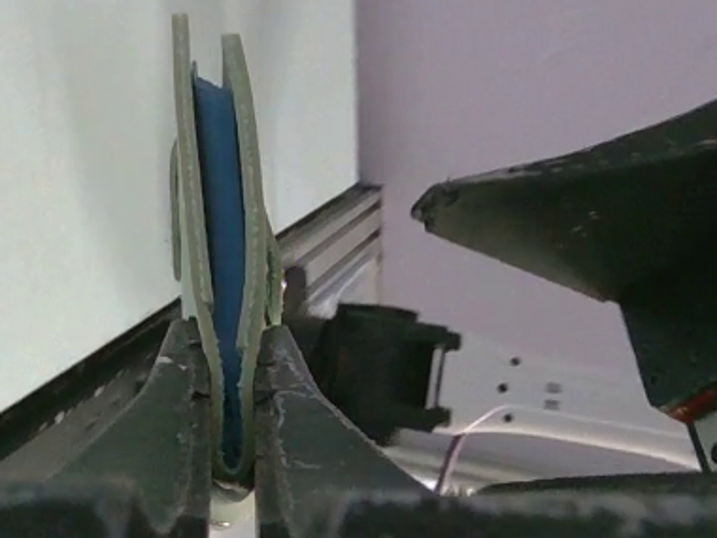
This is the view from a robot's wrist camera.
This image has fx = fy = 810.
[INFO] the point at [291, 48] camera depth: 62.4 cm
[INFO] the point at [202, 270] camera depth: 12.2 cm
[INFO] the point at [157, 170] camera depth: 46.7 cm
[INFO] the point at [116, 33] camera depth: 41.4 cm
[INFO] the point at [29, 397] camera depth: 38.3 cm
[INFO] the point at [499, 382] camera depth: 52.5 cm
